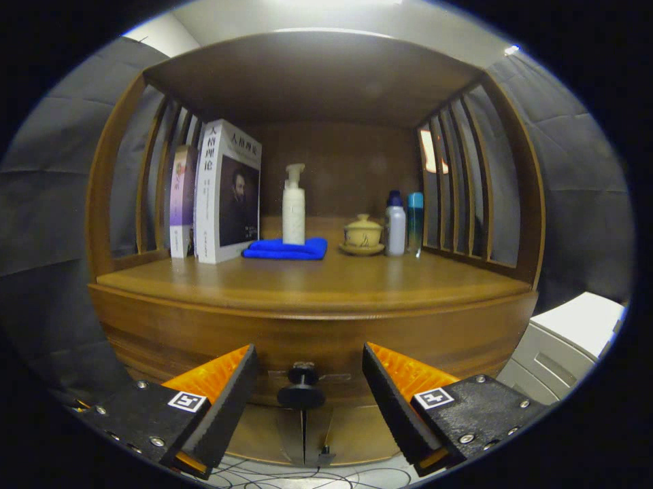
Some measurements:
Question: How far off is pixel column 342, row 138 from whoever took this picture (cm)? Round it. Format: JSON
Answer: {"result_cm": 49}

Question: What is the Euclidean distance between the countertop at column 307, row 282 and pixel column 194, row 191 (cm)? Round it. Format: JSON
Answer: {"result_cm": 29}

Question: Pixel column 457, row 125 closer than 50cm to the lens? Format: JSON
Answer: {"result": true}

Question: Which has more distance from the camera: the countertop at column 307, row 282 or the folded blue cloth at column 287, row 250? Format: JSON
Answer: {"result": "folded blue cloth"}

